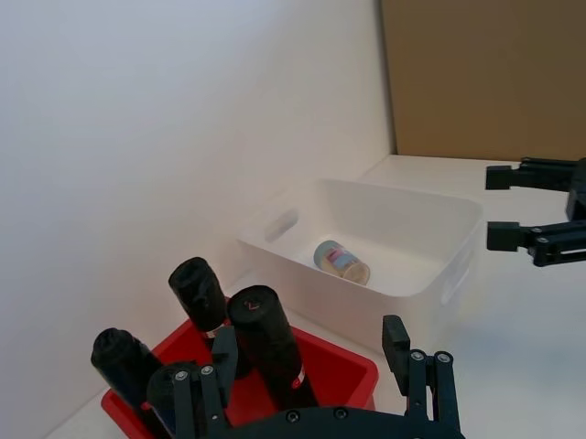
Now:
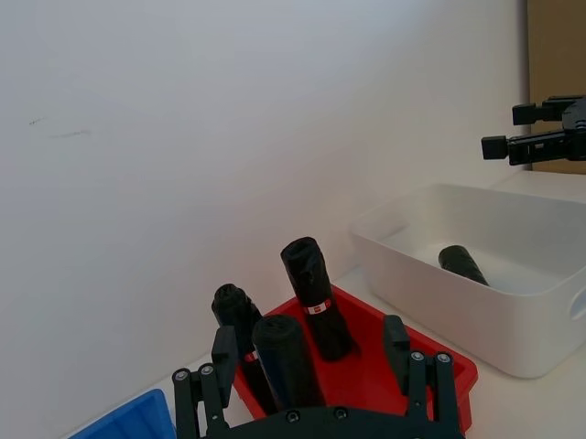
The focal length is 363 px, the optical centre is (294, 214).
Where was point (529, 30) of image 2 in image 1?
[385, 29]
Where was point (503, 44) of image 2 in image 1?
[365, 40]
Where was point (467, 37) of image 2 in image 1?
[334, 33]
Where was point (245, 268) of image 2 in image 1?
[128, 294]
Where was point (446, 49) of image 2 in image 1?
[316, 45]
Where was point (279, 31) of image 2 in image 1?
[138, 23]
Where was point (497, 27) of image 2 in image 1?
[359, 24]
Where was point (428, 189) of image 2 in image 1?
[311, 185]
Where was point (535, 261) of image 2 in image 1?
[408, 246]
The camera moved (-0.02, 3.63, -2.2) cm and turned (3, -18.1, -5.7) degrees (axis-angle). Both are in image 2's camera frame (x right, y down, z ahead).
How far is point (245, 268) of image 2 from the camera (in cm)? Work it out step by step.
In image 1: (128, 294)
Lens distortion: small
Corrected for the turn = (128, 294) rotated by (-3, 18.1, 5.7) degrees = (244, 296)
Disparity in y = 296 - 268 = 28 px
Pixels from centre = 296 - 214 = 82 px
Depth = (focal length * move down - pixels from centre * move ahead) / disparity = (363 * 3.63 - 82 * (-2.2)) / 28 = (1317.69 - (-180.4)) / 28 = 1498.09 / 28 = 53.5 cm
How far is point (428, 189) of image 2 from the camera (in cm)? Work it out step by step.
In image 1: (311, 185)
Lens distortion: small
Corrected for the turn = (311, 185) rotated by (-3, 18.1, 5.7) degrees = (433, 211)
Disparity in y = 211 - 189 = 22 px
Pixels from centre = 211 - 214 = -3 px
Depth = (focal length * move down - pixels from centre * move ahead) / disparity = (363 * 3.63 - (-3) * (-2.2)) / 22 = (1317.69 - 6.6) / 22 = 1311.09 / 22 = 59.6 cm
